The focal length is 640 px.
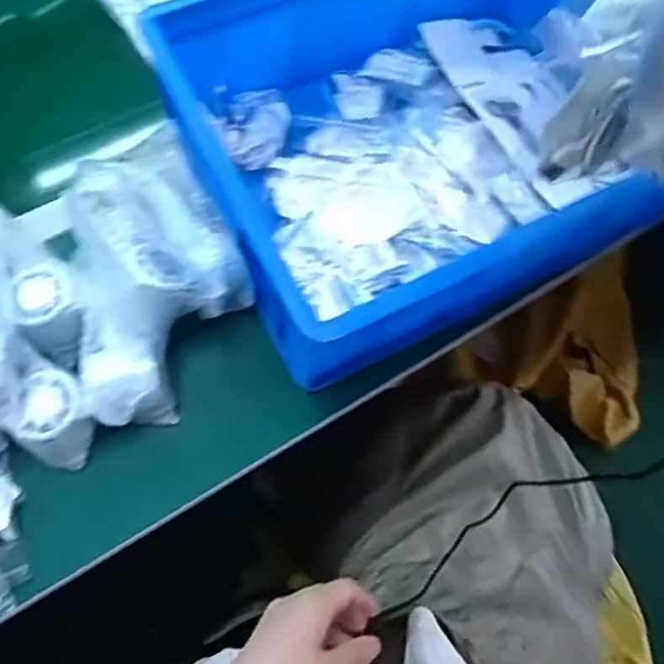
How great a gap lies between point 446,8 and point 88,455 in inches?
23.14

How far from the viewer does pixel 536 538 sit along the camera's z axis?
992 millimetres

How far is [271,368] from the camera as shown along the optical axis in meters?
0.612

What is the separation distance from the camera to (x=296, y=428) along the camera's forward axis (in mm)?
616

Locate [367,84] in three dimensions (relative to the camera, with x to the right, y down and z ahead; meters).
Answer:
(0.039, -0.275, 0.696)

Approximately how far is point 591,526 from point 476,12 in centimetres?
77.6

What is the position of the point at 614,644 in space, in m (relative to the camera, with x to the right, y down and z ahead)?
(0.499, 0.552, 1.210)

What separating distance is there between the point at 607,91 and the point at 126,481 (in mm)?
476

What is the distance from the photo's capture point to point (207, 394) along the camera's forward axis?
59.6cm

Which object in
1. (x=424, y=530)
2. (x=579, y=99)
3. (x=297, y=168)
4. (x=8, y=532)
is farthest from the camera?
(x=424, y=530)

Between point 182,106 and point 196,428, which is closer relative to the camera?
point 182,106

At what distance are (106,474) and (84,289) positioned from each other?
0.537 feet

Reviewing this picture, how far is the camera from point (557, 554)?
0.985m

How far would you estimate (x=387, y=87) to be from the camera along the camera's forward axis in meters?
0.692

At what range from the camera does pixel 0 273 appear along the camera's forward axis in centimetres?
53.5

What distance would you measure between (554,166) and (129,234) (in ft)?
1.125

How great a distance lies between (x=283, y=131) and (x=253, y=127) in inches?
1.28

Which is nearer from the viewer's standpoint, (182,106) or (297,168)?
(182,106)

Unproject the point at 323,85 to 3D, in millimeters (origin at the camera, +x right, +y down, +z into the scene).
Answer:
(-9, -278, 702)

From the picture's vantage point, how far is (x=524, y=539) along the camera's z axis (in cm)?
99.0

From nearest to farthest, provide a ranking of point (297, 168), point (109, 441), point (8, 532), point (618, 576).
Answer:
1. point (8, 532)
2. point (109, 441)
3. point (297, 168)
4. point (618, 576)

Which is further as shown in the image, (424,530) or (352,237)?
(424,530)

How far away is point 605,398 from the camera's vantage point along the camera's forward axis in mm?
1306
